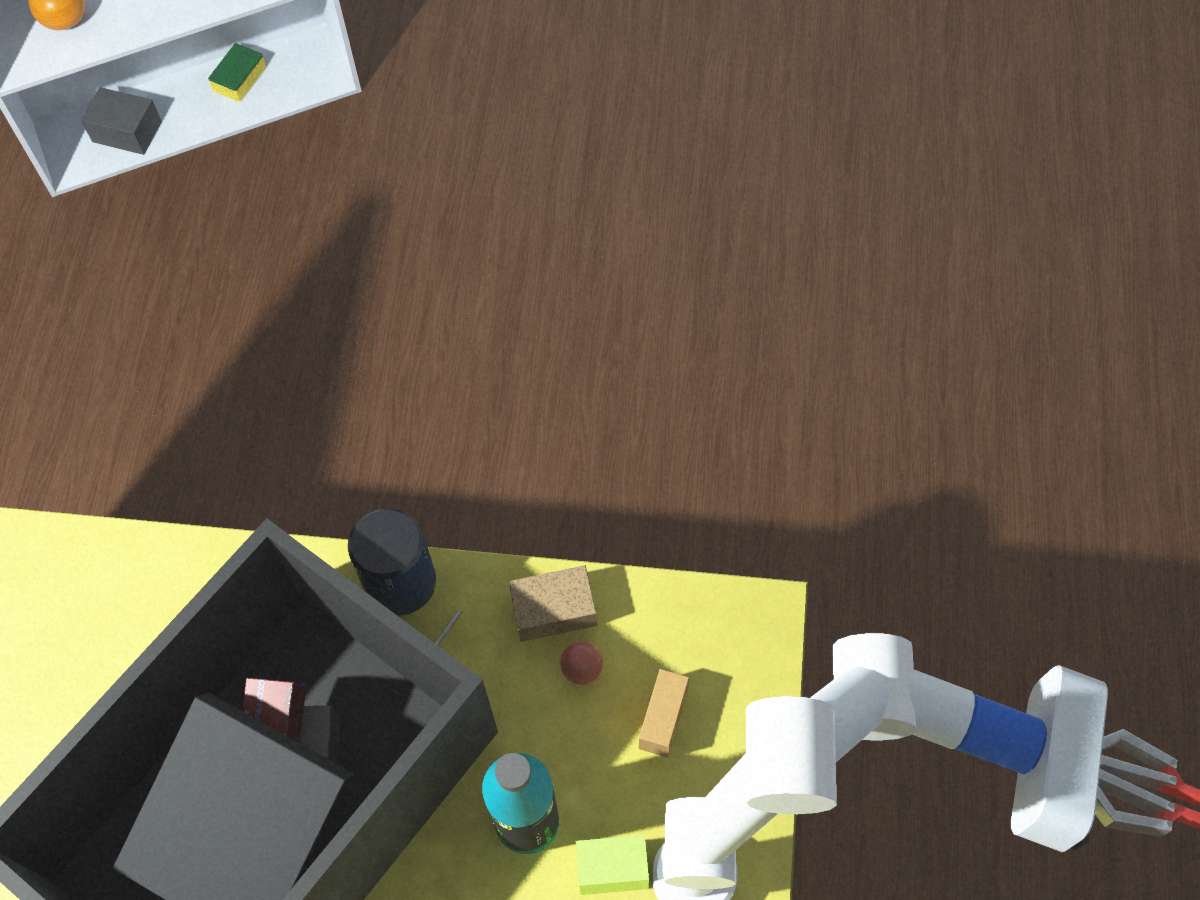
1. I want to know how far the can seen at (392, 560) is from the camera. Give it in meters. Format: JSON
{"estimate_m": 1.46}
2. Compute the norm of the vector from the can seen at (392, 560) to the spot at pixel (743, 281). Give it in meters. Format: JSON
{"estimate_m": 1.21}
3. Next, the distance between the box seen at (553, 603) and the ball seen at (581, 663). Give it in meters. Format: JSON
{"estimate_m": 0.07}
